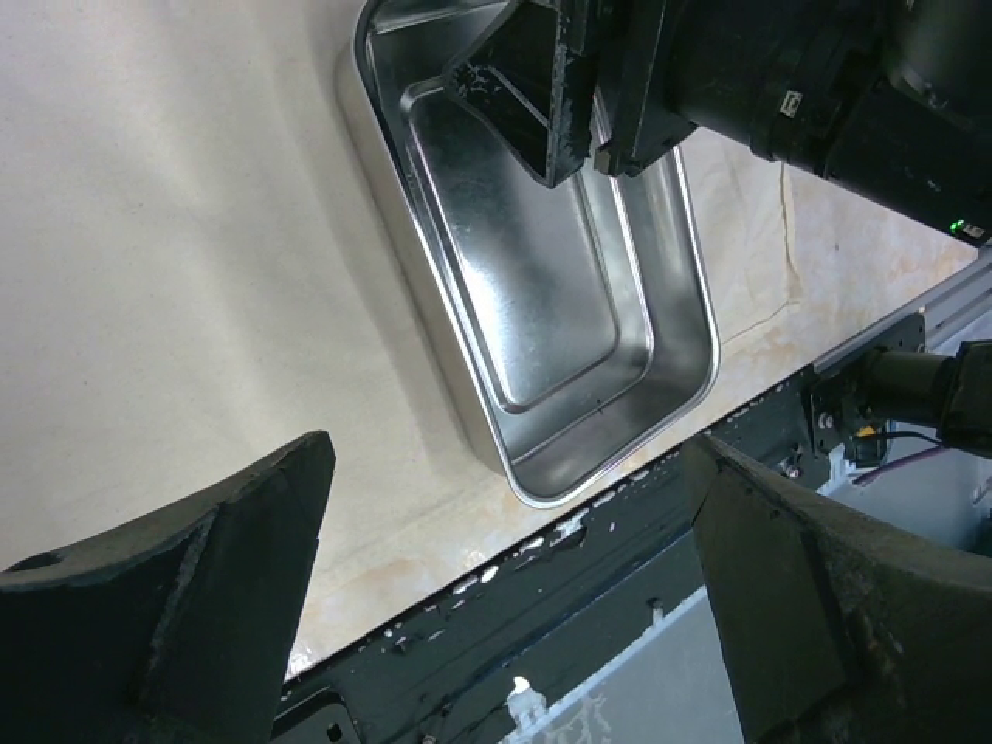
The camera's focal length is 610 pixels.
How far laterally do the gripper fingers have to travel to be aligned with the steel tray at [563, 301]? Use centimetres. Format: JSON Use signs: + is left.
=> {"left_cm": -3.1}
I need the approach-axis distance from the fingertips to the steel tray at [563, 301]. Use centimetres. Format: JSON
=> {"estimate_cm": 17.0}
